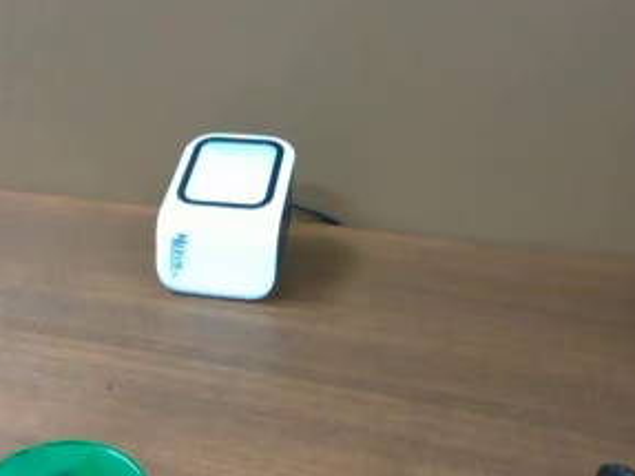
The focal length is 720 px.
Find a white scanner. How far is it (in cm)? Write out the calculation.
Position in the image: (224, 218)
Edge pixels: (161, 207), (286, 221)
Span in pixels = √((286 - 161)² + (221 - 207)²) = 126 px
Actual span ≈ 9.2 cm
Distance = focal length × actual span / span in pixels = 720 × 9.2 / 126 = 52.6 cm
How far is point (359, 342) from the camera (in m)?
0.476
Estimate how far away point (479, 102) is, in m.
0.568
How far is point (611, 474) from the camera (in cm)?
8.9
